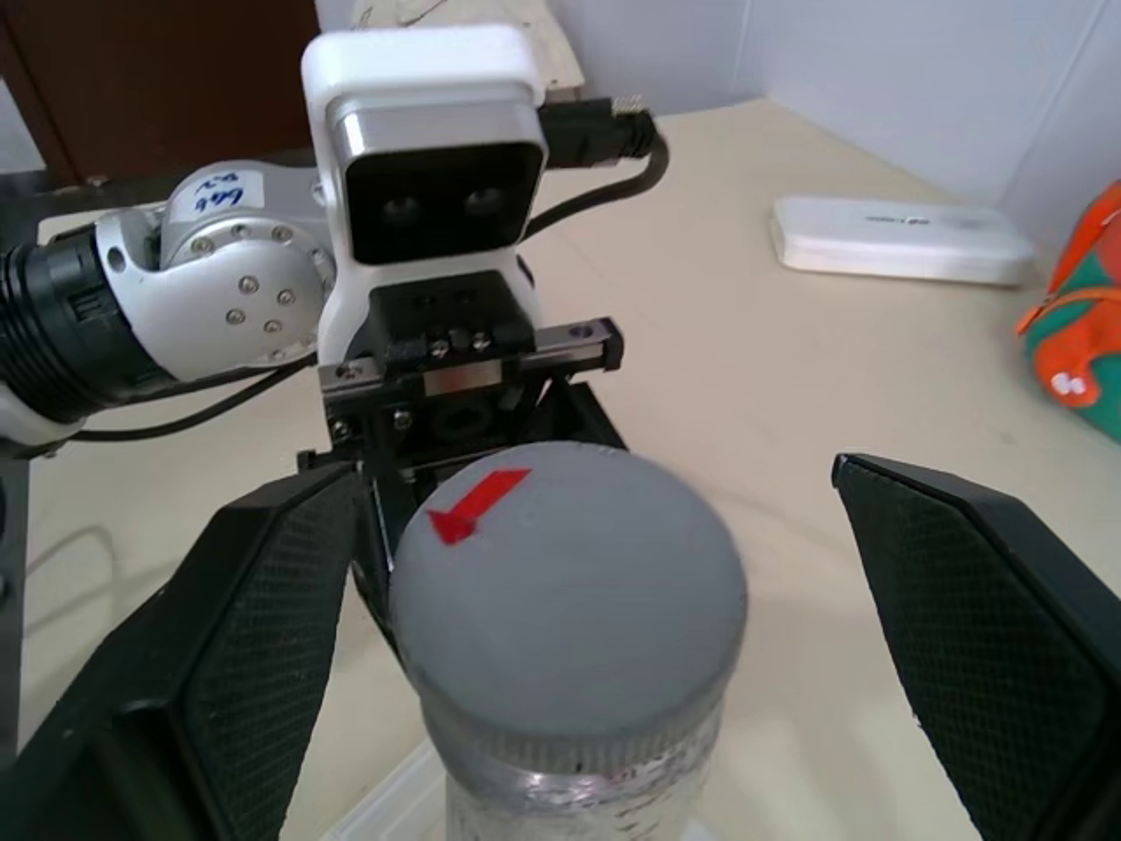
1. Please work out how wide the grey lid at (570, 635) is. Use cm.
Around 4 cm, I'd say.
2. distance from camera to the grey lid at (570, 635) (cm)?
8 cm, roughly.
